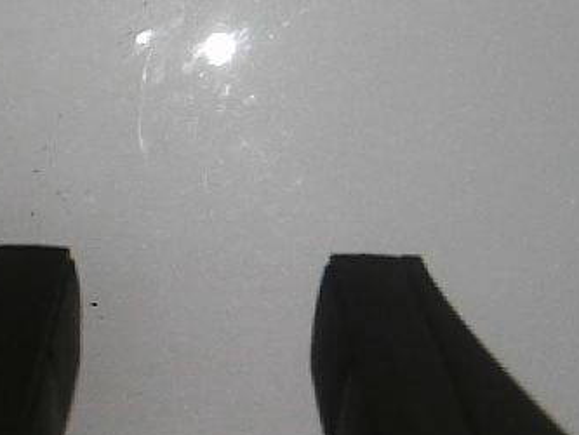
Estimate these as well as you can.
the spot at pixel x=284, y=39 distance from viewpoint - 39.8 cm
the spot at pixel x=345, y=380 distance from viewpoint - 10.1 cm
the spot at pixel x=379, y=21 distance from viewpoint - 39.7 cm
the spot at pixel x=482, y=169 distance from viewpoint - 37.3 cm
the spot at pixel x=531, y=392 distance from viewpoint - 34.6 cm
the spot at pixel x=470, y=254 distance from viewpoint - 36.3 cm
